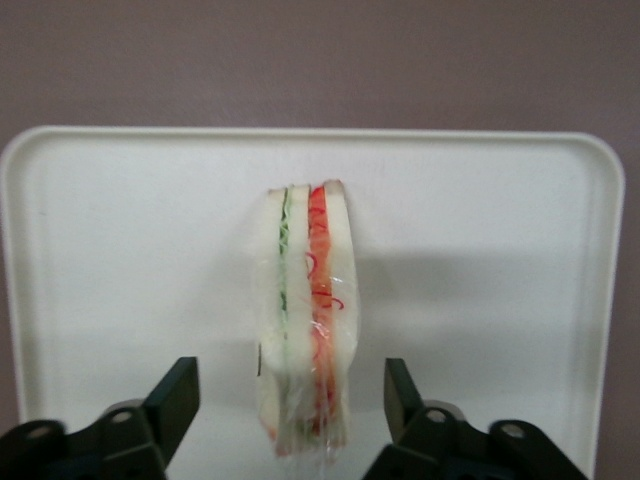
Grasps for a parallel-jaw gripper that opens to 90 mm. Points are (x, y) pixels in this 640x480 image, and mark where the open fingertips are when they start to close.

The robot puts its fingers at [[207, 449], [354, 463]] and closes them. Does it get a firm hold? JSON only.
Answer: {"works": false, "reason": "slips"}

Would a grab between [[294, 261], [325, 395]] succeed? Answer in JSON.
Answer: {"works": false, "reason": "too_narrow"}

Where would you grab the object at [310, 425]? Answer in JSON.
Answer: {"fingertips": [[241, 320], [376, 314]]}

